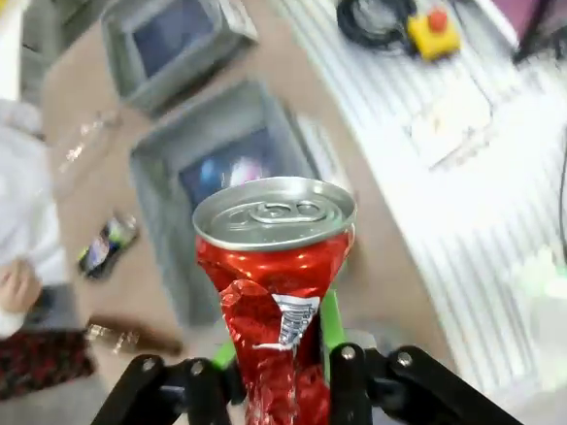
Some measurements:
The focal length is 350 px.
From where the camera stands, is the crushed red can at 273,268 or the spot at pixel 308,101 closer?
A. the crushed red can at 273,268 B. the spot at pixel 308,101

A

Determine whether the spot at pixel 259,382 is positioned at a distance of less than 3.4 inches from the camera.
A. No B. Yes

A

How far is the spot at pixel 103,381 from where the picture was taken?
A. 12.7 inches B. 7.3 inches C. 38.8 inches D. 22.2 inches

D

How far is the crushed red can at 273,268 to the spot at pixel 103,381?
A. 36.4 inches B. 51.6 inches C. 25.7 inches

C

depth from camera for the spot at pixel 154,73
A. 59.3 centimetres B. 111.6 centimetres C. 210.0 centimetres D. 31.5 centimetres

A

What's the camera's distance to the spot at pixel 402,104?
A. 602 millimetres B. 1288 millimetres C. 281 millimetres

A

